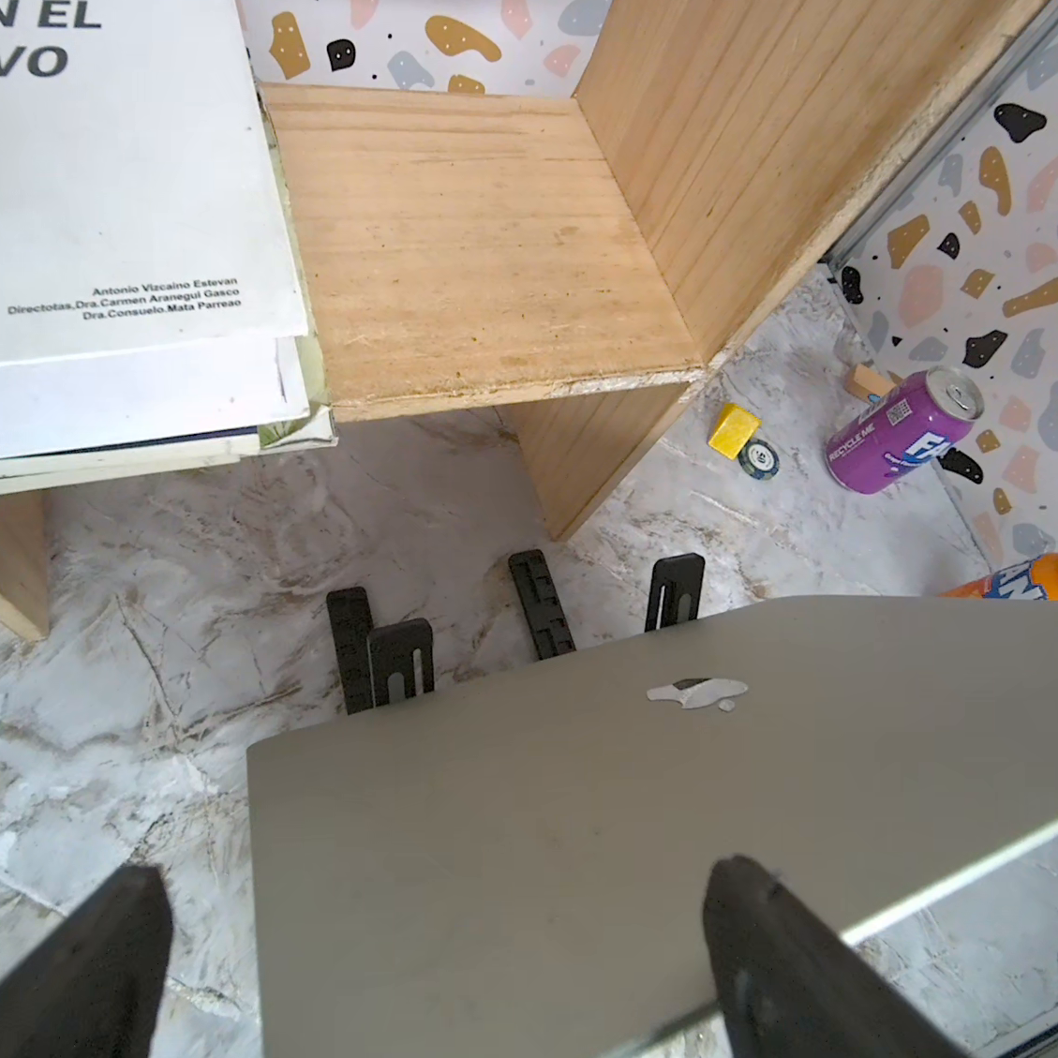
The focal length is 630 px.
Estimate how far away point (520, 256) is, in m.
0.33
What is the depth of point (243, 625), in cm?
43.7
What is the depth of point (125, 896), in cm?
8.1
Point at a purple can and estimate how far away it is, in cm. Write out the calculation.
Position in the image: (902, 428)
Edges: (882, 402), (930, 463)
Apparent size = sqrt((930 - 882)**2 + (463 - 402)**2) = 78 px
Real size ~ 6.3 cm
Depth = focal length * real size / apparent size = 630 * 6.3 / 78 = 50.9 cm
